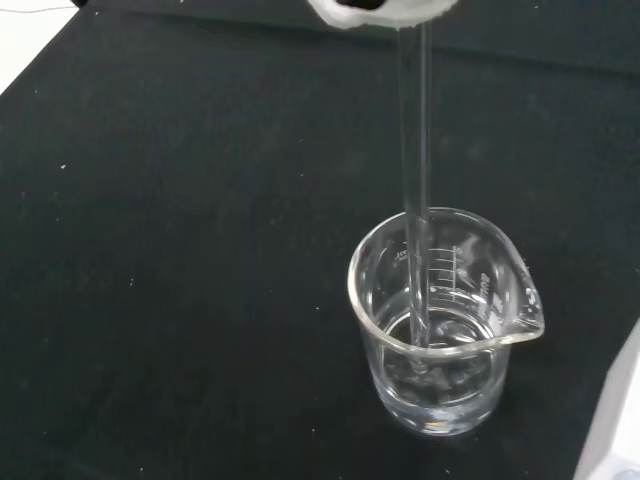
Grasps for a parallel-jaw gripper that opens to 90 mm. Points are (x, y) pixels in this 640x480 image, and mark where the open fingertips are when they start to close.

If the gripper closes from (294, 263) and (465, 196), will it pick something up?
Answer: No

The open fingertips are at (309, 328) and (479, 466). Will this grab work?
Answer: No

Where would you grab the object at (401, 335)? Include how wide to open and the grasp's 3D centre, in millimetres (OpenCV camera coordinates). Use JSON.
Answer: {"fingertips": [[335, 305], [550, 313]], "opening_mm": 90, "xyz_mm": [50, 29, 263]}

